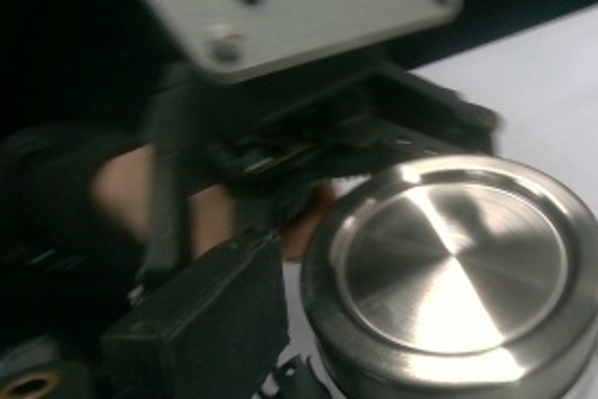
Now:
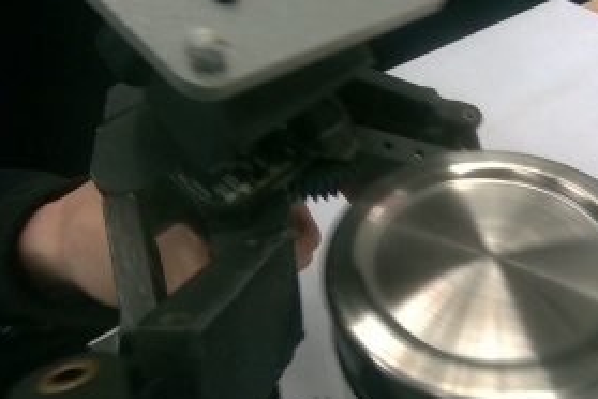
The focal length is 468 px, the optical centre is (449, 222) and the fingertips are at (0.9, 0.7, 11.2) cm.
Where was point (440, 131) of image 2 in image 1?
[459, 132]
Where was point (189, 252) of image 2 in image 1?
[224, 210]
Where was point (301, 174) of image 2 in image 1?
[320, 156]
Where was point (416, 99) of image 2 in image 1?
[436, 100]
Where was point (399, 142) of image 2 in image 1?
[417, 138]
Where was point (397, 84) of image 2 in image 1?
[418, 84]
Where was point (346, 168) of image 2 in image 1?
[364, 155]
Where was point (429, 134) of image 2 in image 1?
[448, 133]
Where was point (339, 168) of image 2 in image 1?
[357, 154]
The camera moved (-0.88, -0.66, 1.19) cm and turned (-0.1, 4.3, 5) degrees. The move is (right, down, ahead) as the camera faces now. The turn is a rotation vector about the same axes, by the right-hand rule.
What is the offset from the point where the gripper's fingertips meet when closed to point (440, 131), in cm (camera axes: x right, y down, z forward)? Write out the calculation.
Same point in image 1: (459, 132)
Lens distortion: small
With the camera's turn undone = (459, 132) rotated by (0.1, -4.3, -5) degrees = (416, 132)
Shift in x = 416 − 440 = -24 px
Pixels from centre = 416 − 449 = -33 px
Depth = (focal length × move right − pixels from centre × move ahead) / shift = (468 × (-0.88) − (-33) × 1.19) / (-24) = (-411.84 − (-39.27)) / (-24) = -372.57 / (-24) = 15.5 cm
Right of the camera = (x − centre x) × depth / focal length = (440 − 449) × 15.5 / 468 = -0.3 cm
Down from the camera = (y − centre y) × depth / focal length = (131 − 222) × 15.5 / 468 = -3.0 cm
Offset = (right, down, depth) − fingertips = (-0.3, -3.0, 15.5) − (0.9, 0.7, 11.2) = (-1.2, -3.7, 4.3) cm
Between the fingers? no
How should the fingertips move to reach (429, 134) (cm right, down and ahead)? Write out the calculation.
Same point in image 1: (448, 133)
Lens distortion: small
With the camera's turn undone = (448, 133) rotated by (0.1, -4.3, -5) degrees = (405, 134)
Shift in x = 405 − 429 = -24 px
Pixels from centre = 405 − 449 = -44 px
Depth = (focal length × move right − pixels from centre × move ahead) / shift = (468 × (-0.88) − (-44) × 1.19) / (-24) = (-411.84 − (-52.36)) / (-24) = -359.48 / (-24) = 15.0 cm
Right of the camera = (x − centre x) × depth / focal length = (429 − 449) × 15.0 / 468 = -0.6 cm
Down from the camera = (y − centre y) × depth / focal length = (134 − 222) × 15.0 / 468 = -2.8 cm
Offset = (right, down, depth) − fingertips = (-0.6, -2.8, 15.0) − (0.9, 0.7, 11.2) = (-1.5, -3.5, 3.8) cm
Between the fingers? no
